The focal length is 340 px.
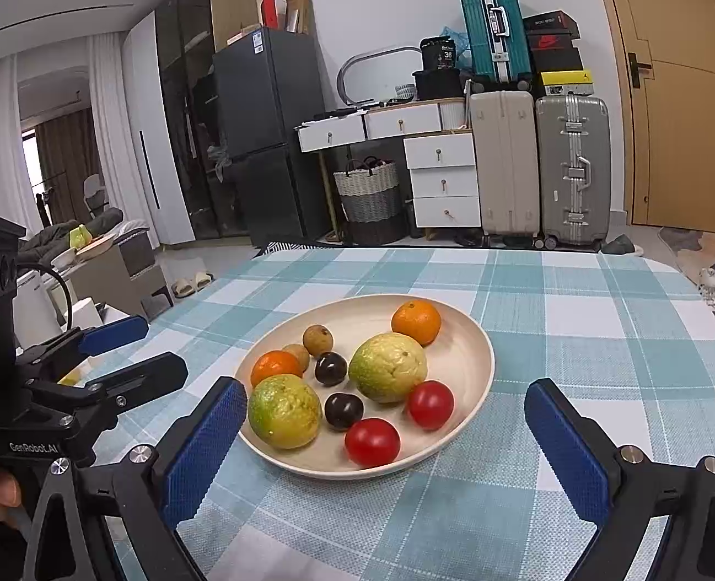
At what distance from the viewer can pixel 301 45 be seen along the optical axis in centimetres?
178.5

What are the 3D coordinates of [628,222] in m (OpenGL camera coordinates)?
(1.635, 0.415, -1.535)

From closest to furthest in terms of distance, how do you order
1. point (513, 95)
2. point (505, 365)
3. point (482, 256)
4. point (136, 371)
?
point (136, 371)
point (505, 365)
point (482, 256)
point (513, 95)

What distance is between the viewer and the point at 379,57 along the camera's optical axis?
1.730m

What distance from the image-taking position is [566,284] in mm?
321

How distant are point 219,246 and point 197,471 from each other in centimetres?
291.3

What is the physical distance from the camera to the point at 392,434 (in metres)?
0.175

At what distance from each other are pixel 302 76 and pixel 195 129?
0.979 m

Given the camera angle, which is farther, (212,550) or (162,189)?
(162,189)

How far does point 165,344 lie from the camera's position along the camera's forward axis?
38.0cm

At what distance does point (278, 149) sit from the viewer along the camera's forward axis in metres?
1.873

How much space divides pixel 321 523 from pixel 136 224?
184.2 cm

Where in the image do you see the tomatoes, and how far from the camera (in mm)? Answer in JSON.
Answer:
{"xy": [372, 440], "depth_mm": 170}

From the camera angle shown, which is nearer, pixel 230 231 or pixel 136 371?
pixel 136 371

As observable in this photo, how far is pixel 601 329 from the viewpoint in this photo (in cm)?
24.3

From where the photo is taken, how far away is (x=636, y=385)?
6.97 inches

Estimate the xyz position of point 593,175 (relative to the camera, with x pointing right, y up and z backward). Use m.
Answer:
(1.033, 0.514, -1.162)

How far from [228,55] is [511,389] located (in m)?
2.351

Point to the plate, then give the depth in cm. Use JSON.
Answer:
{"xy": [475, 343], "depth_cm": 24.5}
